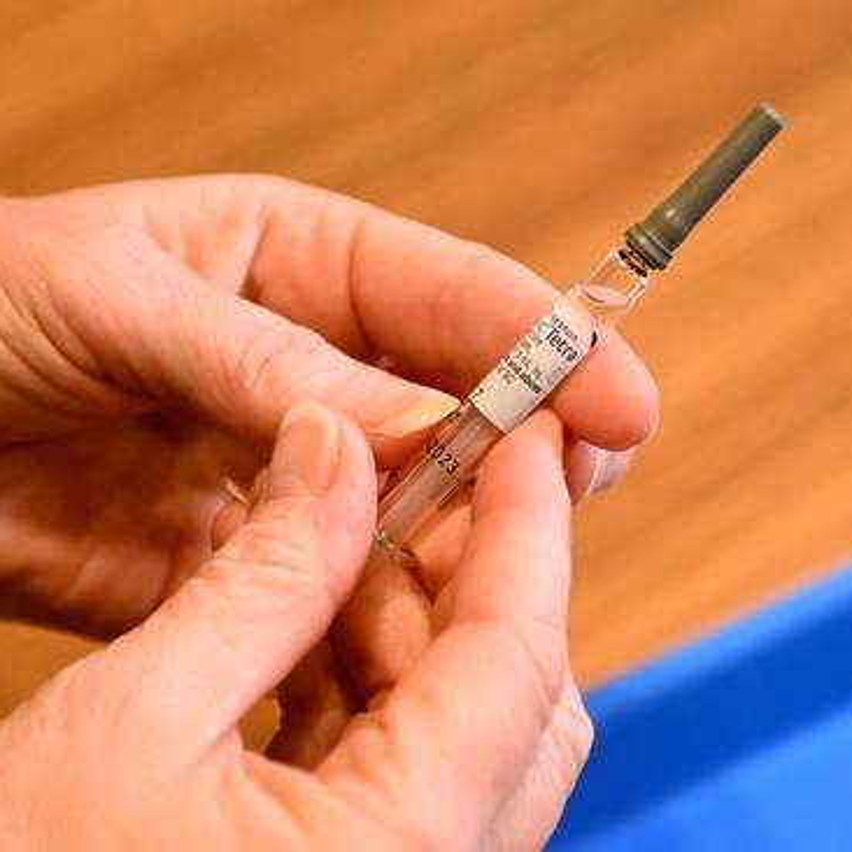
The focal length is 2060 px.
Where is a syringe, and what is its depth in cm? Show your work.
Position in the image: (562, 338)
Edges: (375, 538), (771, 110)
Size in pixels = √((771 − 375)² + (538 − 110)²) = 583 px
Physical size ≈ 8.2 cm
Depth = focal length × physical size ÷ size in pixels = 2060 × 8.2 ÷ 583 = 29.0 cm
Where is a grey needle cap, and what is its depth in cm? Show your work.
Position in the image: (701, 189)
Edges: (641, 254), (774, 110)
Size in pixels = √((774 − 641)² + (254 − 110)²) = 196 px
Physical size ≈ 2.6 cm
Depth = focal length × physical size ÷ size in pixels = 2060 × 2.6 ÷ 196 = 27.3 cm
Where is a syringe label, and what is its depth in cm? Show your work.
Position in the image: (536, 366)
Edges: (485, 417), (585, 313)
Size in pixels = √((585 − 485)² + (417 − 313)²) = 144 px
Physical size ≈ 2.0 cm
Depth = focal length × physical size ÷ size in pixels = 2060 × 2.0 ÷ 144 = 28.6 cm
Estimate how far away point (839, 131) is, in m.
0.416
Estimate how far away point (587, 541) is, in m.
0.376
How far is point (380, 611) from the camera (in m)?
0.302
